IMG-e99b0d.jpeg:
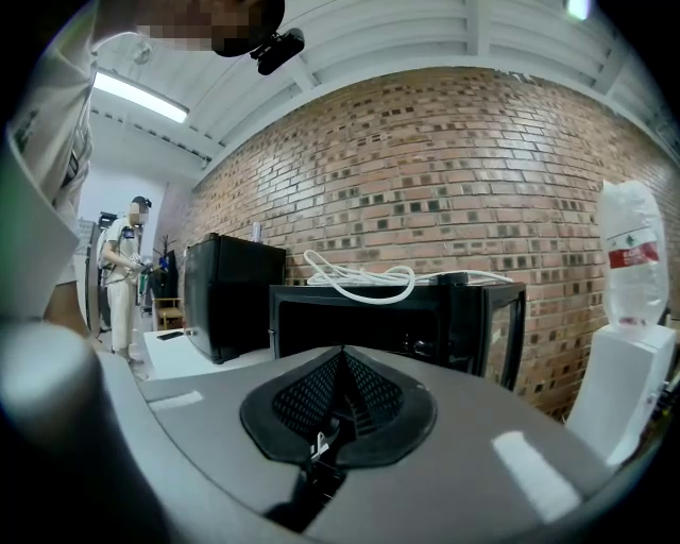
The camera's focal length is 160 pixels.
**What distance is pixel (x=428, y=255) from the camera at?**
Maybe 56 cm.

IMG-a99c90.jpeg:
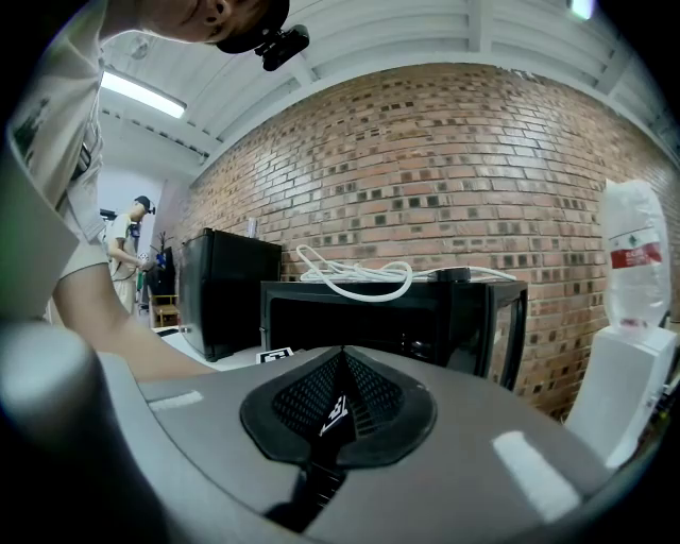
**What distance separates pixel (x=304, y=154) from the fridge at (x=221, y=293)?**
Roughly 86 cm in a straight line.

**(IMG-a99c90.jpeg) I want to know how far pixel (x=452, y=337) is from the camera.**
Approximately 15 cm.

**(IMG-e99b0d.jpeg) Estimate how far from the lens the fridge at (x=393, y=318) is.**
It's about 29 cm away.

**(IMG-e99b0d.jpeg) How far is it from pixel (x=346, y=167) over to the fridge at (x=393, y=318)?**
~76 cm

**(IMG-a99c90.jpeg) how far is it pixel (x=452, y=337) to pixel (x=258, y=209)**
Straight line: 113 cm.

